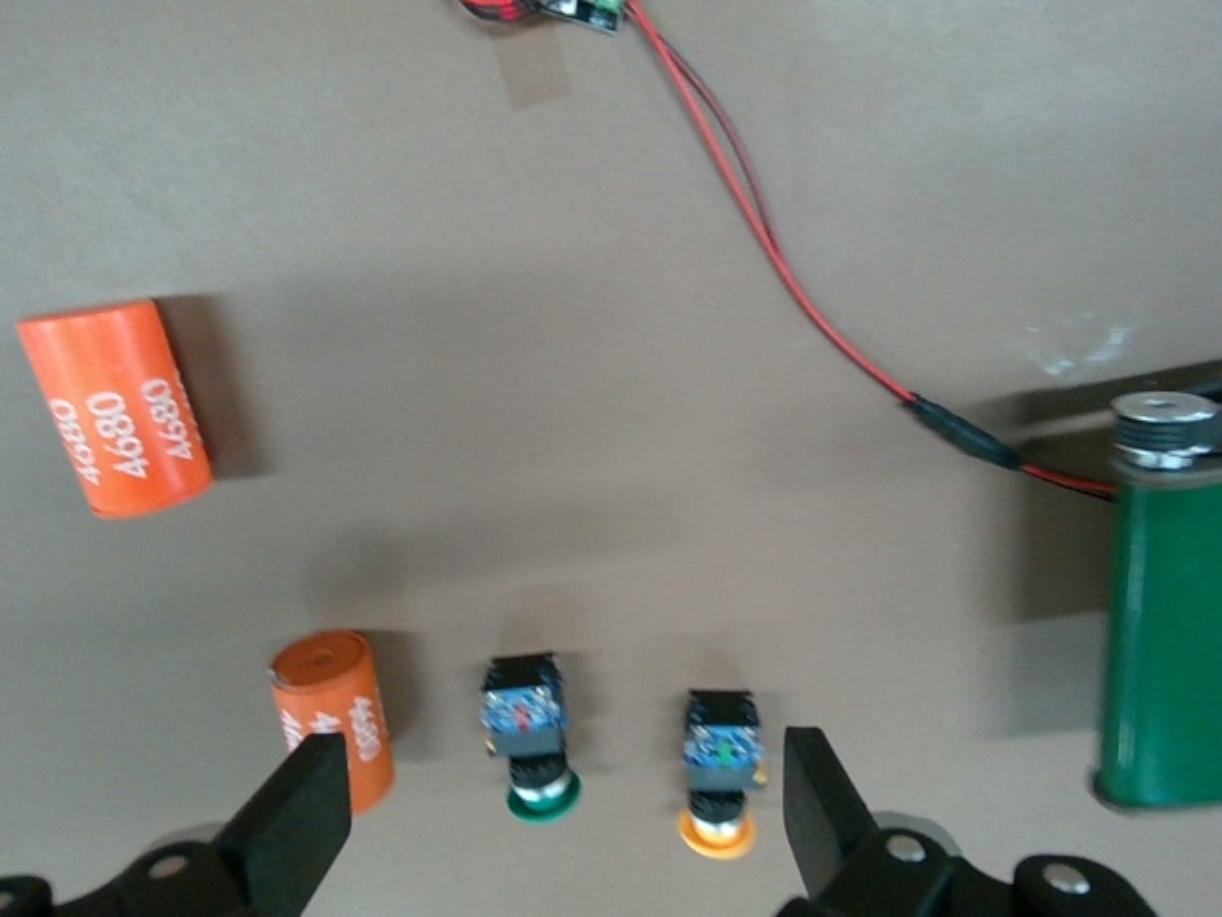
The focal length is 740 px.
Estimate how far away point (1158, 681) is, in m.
0.285
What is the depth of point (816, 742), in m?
0.140
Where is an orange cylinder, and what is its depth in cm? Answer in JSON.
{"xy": [104, 363], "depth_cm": 27.9}
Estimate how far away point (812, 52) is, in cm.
27.0
